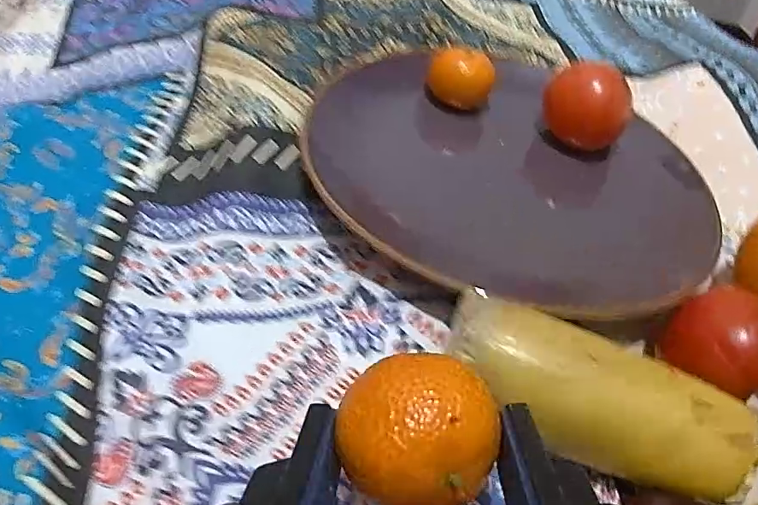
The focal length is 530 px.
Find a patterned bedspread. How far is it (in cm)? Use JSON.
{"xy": [95, 299], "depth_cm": 16.0}
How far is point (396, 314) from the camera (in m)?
0.18
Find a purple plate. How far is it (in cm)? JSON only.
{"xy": [470, 198], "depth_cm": 22.1}
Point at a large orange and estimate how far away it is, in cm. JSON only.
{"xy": [418, 422], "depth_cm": 10.0}
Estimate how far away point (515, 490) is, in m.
0.09
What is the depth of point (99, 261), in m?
0.17
